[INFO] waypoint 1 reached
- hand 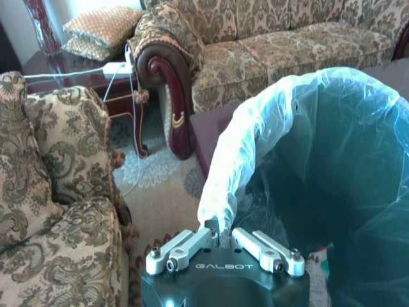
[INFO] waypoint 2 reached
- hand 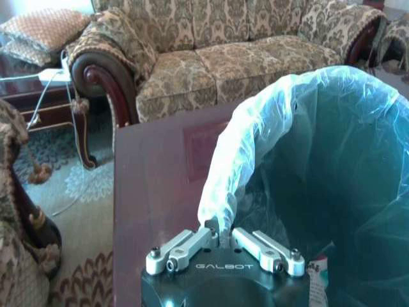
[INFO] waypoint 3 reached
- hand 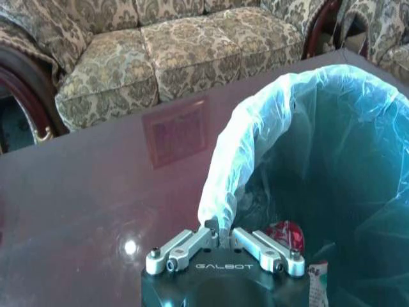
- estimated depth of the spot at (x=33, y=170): 0.7 metres
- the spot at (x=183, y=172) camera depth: 0.6 metres
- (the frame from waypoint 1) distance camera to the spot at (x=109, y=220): 0.7 metres
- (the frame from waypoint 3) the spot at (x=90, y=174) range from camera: 0.6 metres
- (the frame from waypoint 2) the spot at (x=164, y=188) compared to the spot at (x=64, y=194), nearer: The spot at (x=164, y=188)
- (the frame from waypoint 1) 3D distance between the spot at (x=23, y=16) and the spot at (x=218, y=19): 1.6 metres
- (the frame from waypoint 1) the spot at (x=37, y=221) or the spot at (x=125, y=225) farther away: The spot at (x=125, y=225)
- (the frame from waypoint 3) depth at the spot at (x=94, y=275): 0.5 metres
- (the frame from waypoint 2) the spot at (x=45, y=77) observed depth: 1.2 metres
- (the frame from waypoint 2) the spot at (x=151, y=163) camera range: 0.8 metres
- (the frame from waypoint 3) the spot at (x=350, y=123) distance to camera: 0.3 metres
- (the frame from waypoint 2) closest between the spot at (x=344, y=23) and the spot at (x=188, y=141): The spot at (x=188, y=141)
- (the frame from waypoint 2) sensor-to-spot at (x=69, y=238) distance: 1.2 metres
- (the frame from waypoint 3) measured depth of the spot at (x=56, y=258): 0.5 metres
